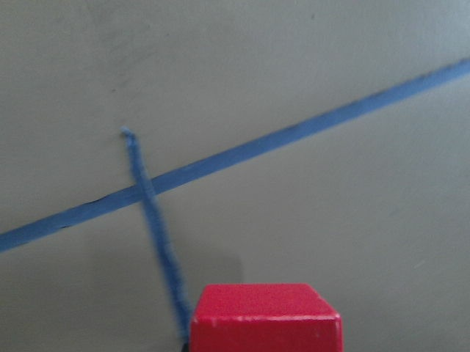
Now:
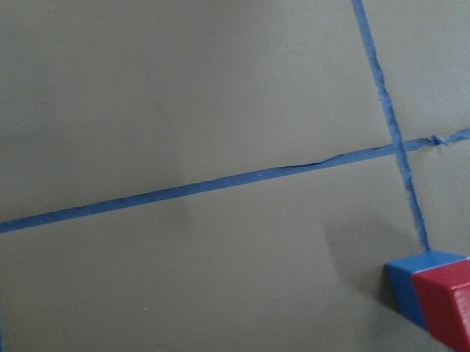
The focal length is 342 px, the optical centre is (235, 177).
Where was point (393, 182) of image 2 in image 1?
out of view
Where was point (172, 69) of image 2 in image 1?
out of view
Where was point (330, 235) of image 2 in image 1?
out of view
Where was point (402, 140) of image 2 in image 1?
out of view
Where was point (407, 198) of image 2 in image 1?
out of view
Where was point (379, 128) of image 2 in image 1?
out of view
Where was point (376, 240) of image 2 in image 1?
out of view
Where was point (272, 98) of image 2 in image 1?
out of view
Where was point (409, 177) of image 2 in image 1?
out of view
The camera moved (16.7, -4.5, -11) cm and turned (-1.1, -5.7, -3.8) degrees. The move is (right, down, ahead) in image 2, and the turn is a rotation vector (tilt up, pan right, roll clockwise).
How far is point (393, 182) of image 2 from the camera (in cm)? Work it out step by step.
Match in image 1: out of view, so can't triangulate
Estimated depth: about 31.8 cm
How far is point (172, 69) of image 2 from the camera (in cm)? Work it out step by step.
Match in image 1: out of view, so can't triangulate
Estimated depth: about 32.5 cm
